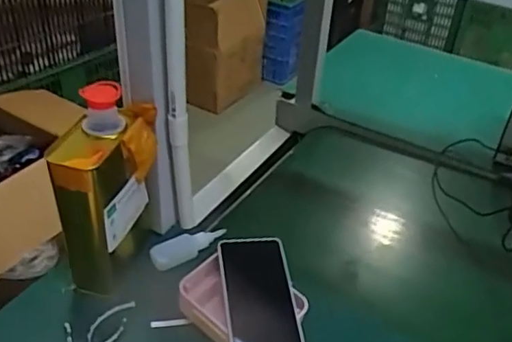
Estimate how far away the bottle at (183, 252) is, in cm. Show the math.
Edges: (151, 261), (226, 229)
True size ≈ 10.9 cm
Size in the image = √((226 − 151)² + (261 − 229)²) = 82 px
Focal length ≈ 540 px
Distance from the camera = focal length × true size / size in the image = 540 × 10.9 / 82 = 71.8 cm
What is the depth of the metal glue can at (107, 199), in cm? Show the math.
Edges: (111, 81), (78, 289)
True size ≈ 24.6 cm
Size in the image = √((111 − 78)² + (289 − 81)²) = 211 px
Distance from the camera = focal length × true size / size in the image = 540 × 24.6 / 211 = 63.0 cm
